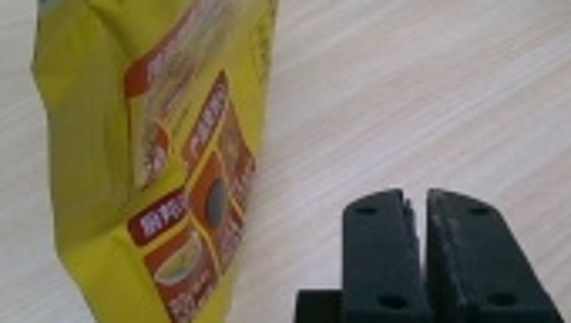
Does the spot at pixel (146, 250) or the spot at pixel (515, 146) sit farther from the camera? The spot at pixel (515, 146) sits farther back.
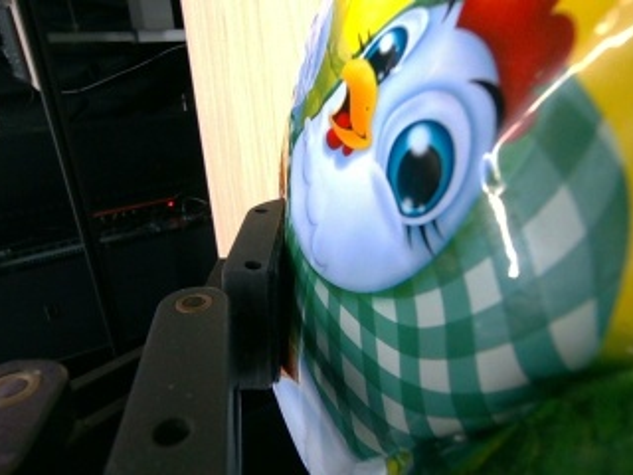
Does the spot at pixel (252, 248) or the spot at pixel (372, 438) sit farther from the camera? The spot at pixel (252, 248) sits farther back.
